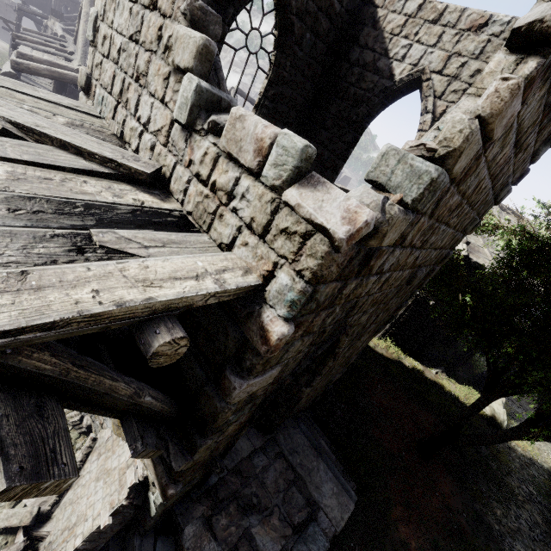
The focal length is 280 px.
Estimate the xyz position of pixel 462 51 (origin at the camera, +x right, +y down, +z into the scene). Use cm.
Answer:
(402, -482, 592)

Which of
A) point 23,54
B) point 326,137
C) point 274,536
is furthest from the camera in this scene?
point 23,54

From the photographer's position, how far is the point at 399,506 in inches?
314

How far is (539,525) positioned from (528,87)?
1486 centimetres

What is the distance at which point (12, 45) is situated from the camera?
14461mm

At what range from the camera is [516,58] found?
2.46 meters

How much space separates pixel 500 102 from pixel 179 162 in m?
3.14

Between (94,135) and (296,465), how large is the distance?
25.0 ft

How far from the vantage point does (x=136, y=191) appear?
10.1 ft

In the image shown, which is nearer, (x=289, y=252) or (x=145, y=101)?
(x=289, y=252)

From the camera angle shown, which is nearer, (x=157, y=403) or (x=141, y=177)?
(x=157, y=403)

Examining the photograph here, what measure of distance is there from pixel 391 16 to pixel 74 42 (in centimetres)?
2169

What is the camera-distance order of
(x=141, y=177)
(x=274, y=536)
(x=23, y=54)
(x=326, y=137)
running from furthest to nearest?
(x=23, y=54) → (x=326, y=137) → (x=274, y=536) → (x=141, y=177)

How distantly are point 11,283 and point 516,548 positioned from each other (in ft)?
46.6

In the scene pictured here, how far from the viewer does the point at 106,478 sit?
4.65 m

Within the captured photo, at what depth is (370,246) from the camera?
2.38m

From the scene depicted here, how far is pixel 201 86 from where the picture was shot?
9.35 feet

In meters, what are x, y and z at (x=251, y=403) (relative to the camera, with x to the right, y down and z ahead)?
(-0.31, 1.67, 3.60)

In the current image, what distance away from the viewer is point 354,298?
3.45 meters

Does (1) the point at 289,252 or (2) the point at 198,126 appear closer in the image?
(1) the point at 289,252

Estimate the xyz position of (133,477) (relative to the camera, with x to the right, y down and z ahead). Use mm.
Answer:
(-2240, 3175, 4332)

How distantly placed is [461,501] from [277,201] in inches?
479

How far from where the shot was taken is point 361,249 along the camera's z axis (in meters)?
2.44
